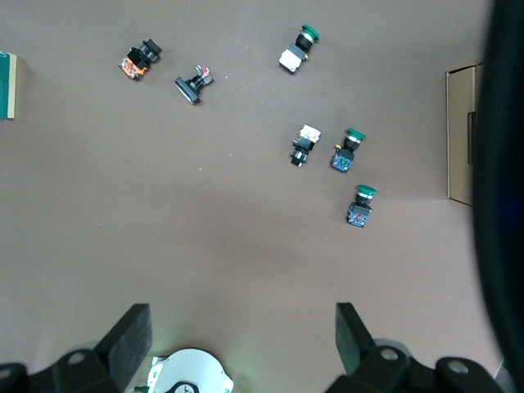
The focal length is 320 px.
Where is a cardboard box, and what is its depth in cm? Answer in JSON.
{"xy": [463, 82], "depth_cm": 54.1}
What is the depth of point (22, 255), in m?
0.690
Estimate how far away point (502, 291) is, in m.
0.401
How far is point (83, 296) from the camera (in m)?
0.706
